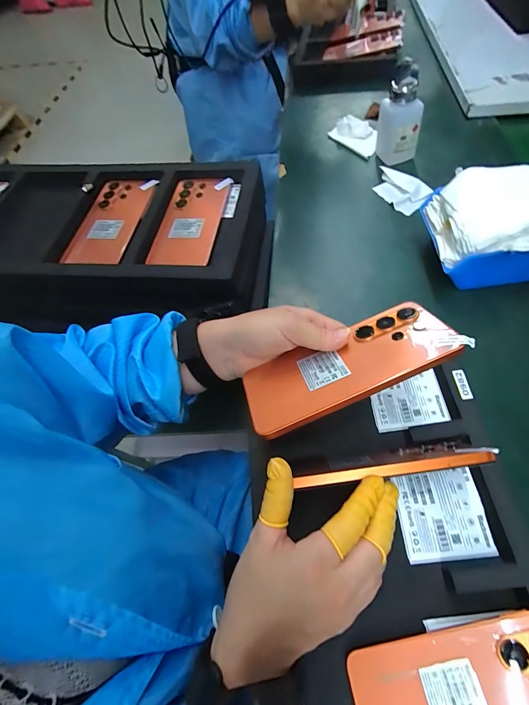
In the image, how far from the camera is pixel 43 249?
0.45 metres

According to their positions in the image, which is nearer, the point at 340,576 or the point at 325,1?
the point at 340,576

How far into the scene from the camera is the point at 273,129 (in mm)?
883

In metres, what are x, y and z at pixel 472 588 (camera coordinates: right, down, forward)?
(0.157, 0.177, 0.218)

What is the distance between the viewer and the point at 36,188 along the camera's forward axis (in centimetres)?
52.7

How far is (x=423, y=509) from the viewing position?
264mm

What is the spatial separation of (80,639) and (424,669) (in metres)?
0.22

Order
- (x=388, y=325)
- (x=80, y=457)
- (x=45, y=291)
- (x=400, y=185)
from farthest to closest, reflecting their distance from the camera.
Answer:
(x=400, y=185) → (x=45, y=291) → (x=388, y=325) → (x=80, y=457)

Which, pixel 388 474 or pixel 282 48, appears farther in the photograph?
pixel 282 48

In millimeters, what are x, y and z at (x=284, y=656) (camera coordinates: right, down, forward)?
(14, 186, 188)

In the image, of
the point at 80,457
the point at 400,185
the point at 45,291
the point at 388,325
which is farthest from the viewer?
the point at 400,185

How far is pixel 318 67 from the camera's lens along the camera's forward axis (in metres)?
0.72

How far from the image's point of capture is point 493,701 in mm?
185

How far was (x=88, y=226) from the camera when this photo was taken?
1.521 feet

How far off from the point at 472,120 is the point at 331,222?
35.9 centimetres

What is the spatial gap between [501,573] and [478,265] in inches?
11.67

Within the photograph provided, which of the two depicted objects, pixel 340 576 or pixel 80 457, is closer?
pixel 340 576

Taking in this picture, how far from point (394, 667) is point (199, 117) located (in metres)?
1.20

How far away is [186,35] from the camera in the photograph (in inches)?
33.36

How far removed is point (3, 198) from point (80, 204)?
13.5 centimetres

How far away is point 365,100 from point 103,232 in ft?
1.90

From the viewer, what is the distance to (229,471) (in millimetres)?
493

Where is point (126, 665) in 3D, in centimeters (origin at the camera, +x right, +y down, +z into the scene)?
(-8.0, 18.5, 19.1)
